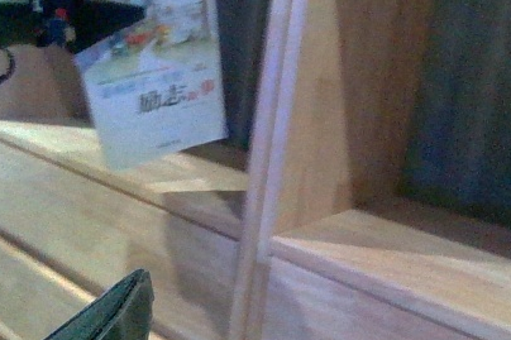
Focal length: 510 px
> Should the end effector go left or right so it's aligned with the book located at x=153, y=56?
1. right
2. left
2.
> Along the gripper's pointing direction, how far is the fingertip plane from the book located at x=153, y=56?
1. 22.2 centimetres
2. 40.9 centimetres
3. 12.1 centimetres
2.
